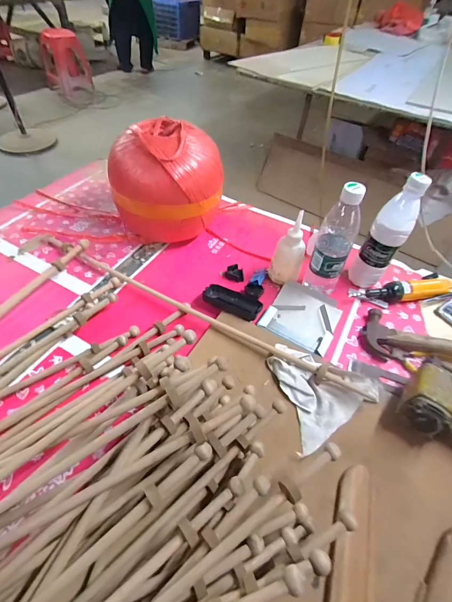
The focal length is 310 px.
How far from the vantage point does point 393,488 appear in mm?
407

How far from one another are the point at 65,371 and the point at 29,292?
18.3 cm

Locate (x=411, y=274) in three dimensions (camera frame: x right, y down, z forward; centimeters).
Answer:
(39.1, -5.7, 65.7)

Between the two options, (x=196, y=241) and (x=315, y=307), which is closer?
(x=315, y=307)

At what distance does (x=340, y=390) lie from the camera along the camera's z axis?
46.7 cm

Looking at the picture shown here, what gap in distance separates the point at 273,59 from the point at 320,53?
13.79 inches

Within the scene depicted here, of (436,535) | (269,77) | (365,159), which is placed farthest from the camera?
(365,159)

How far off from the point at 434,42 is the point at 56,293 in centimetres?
235.9

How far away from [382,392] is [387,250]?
24.7 cm

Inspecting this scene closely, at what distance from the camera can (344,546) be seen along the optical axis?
35.1 cm

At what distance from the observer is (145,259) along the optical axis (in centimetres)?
65.5

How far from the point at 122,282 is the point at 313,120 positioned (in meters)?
1.43

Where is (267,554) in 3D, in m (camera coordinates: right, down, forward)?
(0.043, 0.259, 0.318)

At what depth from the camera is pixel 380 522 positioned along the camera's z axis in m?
0.38

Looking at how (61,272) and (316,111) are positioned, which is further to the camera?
(316,111)

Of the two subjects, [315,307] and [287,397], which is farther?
[315,307]

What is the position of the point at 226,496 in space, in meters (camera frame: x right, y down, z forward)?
(0.000, 0.204, 0.326)

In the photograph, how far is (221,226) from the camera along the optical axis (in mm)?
732

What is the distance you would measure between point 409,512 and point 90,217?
0.79 meters

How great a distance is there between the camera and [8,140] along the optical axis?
1982 mm

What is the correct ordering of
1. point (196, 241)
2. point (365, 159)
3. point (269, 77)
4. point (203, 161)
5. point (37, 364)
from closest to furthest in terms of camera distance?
point (37, 364) → point (203, 161) → point (196, 241) → point (269, 77) → point (365, 159)

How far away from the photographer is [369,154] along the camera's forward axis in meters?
1.68

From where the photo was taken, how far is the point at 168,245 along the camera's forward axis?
680mm
